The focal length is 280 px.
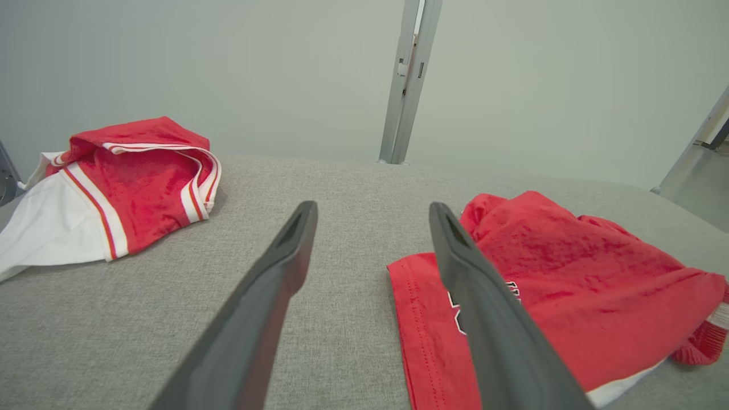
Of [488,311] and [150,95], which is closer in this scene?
[488,311]

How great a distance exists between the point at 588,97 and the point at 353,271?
0.872 m

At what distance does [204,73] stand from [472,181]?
0.610 meters

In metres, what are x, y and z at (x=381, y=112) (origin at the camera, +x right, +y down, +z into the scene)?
(0.045, -0.210, 0.706)

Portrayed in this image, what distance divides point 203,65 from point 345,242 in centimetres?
57.7

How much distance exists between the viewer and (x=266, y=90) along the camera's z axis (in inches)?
25.39

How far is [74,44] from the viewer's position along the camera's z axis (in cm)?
54.7

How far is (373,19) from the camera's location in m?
0.595

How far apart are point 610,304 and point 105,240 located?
1.370 ft

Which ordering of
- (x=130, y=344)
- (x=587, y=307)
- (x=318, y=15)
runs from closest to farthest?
(x=130, y=344)
(x=587, y=307)
(x=318, y=15)

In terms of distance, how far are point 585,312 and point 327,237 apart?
0.225 m

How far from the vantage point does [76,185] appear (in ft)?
0.838

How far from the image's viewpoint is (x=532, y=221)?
0.755 feet

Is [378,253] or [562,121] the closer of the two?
[378,253]

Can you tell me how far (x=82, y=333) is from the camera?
17.2cm

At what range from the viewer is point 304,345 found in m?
0.187

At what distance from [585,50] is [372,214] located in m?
0.765

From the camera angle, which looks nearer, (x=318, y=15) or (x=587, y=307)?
(x=587, y=307)

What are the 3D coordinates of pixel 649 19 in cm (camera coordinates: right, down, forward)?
(72.0, -44.2, 65.4)

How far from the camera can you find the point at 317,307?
0.210 m

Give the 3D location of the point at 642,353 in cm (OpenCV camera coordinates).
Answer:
(20.0, 11.5, 18.7)

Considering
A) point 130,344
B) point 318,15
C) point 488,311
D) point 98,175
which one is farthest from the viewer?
point 318,15

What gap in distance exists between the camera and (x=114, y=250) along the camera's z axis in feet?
0.729
